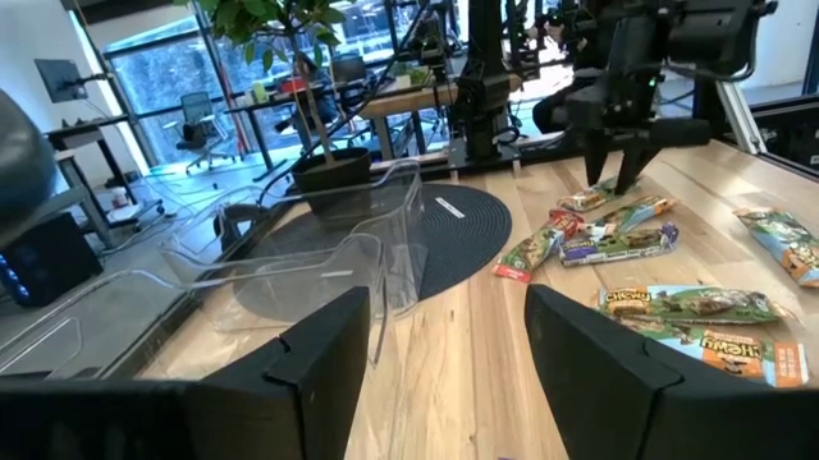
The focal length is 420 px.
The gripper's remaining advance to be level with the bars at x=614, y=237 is 0.302 m.
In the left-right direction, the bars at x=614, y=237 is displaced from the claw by 0.197 m right.
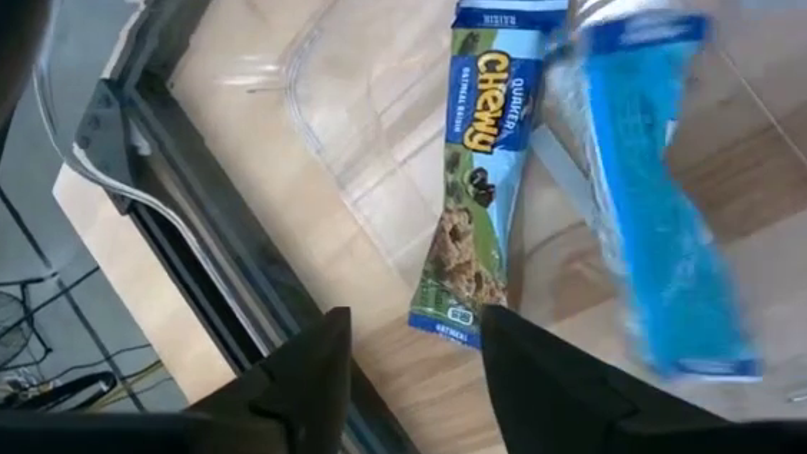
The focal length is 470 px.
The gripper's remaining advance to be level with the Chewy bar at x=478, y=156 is 0.072 m.
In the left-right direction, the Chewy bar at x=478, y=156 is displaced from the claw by 0.026 m right.
